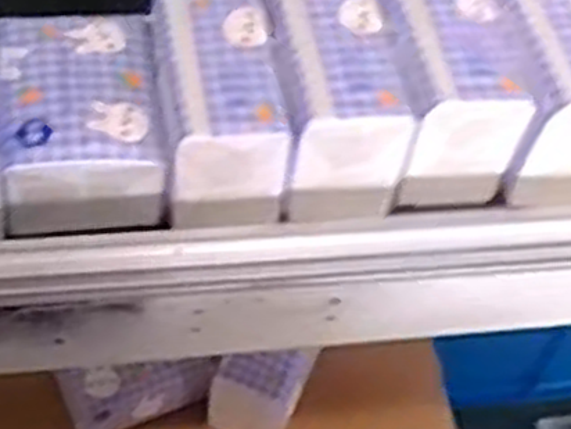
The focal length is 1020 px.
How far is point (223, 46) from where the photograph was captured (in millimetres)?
565

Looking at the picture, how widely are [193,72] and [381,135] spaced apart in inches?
4.21

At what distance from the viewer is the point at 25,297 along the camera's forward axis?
0.539 meters

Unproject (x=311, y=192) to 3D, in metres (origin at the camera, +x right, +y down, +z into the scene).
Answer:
(0.014, -0.013, 0.578)

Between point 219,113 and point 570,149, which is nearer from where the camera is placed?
point 219,113

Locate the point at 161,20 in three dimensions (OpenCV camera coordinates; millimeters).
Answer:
(-72, -113, 583)

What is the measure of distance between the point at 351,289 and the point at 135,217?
0.428ft

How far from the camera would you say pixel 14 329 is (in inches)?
22.28

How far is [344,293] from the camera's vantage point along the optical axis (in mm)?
594

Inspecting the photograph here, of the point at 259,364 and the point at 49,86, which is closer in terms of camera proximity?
the point at 49,86

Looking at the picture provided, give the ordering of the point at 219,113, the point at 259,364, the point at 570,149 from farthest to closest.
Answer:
the point at 259,364 → the point at 570,149 → the point at 219,113

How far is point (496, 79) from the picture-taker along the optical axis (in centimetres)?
56.6

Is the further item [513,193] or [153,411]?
[153,411]

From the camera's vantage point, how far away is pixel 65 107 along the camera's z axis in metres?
0.546

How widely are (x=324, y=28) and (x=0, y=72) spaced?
18.5 cm

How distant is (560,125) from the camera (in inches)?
22.52

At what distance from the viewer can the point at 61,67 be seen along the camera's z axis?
0.564m

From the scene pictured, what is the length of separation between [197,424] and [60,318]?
0.378 m

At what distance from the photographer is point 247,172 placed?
547 millimetres

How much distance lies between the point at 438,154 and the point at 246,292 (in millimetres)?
132

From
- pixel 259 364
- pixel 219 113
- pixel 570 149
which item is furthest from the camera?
pixel 259 364

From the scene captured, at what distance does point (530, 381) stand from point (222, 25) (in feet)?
3.534

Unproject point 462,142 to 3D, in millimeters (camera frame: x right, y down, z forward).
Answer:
(96, -40, 572)
